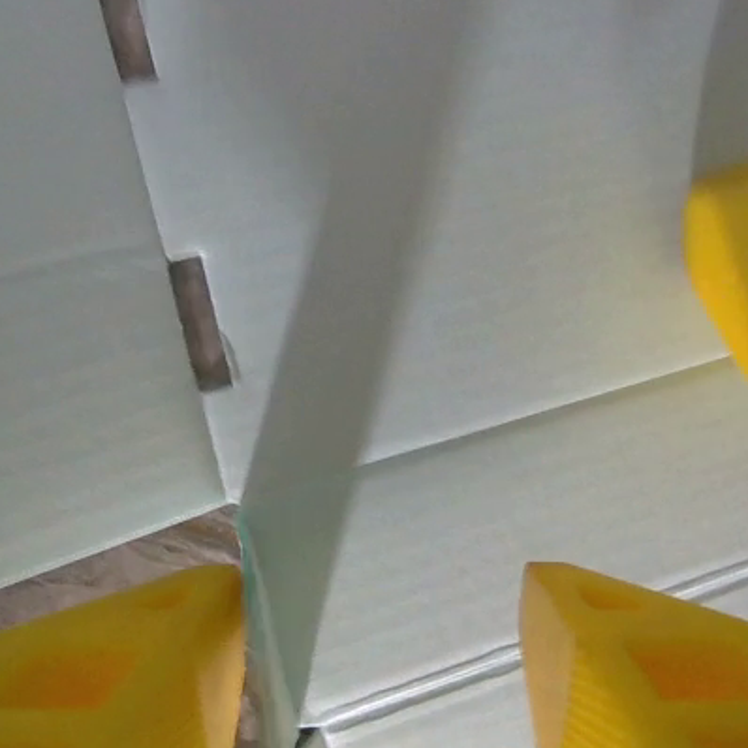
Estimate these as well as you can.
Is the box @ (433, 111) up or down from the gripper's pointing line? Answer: Up.
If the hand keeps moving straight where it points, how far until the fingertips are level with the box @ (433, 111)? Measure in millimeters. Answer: 48 mm.
